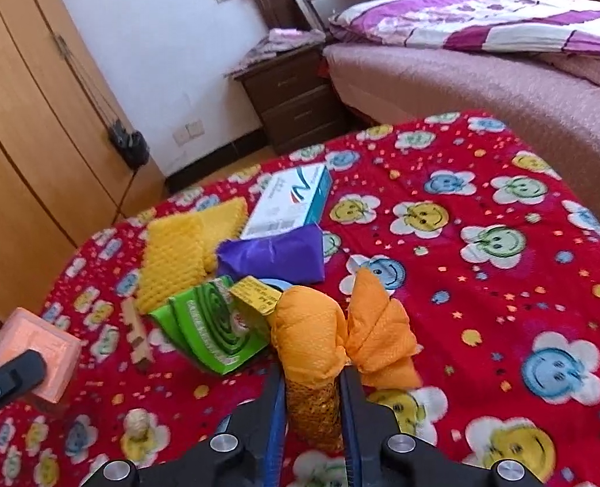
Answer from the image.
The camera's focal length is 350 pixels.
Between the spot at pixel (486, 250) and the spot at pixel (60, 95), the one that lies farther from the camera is the spot at pixel (60, 95).
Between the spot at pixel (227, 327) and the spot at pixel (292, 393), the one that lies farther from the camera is the spot at pixel (227, 327).
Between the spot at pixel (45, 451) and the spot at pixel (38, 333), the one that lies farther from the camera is the spot at pixel (45, 451).
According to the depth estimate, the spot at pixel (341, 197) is 27.8cm from the camera.
